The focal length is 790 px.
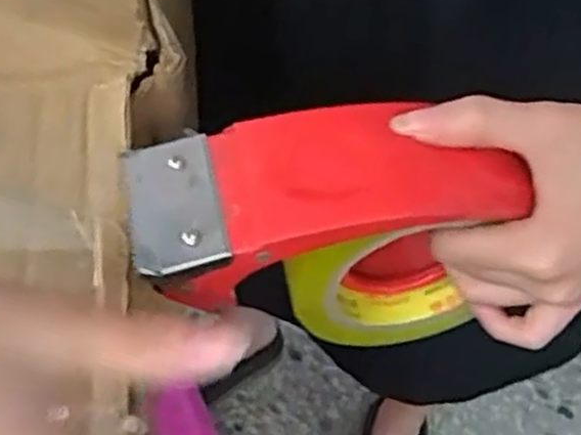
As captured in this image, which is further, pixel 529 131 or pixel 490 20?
pixel 490 20

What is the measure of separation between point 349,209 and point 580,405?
3.095 ft

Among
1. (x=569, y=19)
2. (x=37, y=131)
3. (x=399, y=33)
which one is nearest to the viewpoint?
(x=37, y=131)

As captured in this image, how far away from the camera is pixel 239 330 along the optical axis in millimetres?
241

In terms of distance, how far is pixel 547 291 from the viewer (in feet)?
1.013

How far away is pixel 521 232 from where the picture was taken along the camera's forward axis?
11.84 inches

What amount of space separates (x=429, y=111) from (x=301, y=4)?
0.202 m

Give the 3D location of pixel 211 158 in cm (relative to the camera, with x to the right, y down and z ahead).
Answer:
(-3.0, -2.3, 30.5)

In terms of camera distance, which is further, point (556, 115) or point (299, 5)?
point (299, 5)

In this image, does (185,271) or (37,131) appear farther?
(37,131)

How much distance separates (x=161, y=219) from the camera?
29.5cm

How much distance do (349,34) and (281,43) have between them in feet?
0.136

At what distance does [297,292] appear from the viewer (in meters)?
0.339

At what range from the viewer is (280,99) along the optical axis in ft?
1.633

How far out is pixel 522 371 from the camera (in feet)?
2.510

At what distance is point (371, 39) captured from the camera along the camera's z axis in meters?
0.484

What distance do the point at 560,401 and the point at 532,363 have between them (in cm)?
39.4

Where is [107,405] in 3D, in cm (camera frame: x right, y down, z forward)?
(-5.9, 6.1, 25.6)

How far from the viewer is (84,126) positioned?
1.076ft

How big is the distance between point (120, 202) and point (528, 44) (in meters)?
0.263

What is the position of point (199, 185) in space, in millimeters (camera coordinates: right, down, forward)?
(-34, -12, 299)

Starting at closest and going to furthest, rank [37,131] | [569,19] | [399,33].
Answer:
[37,131], [569,19], [399,33]
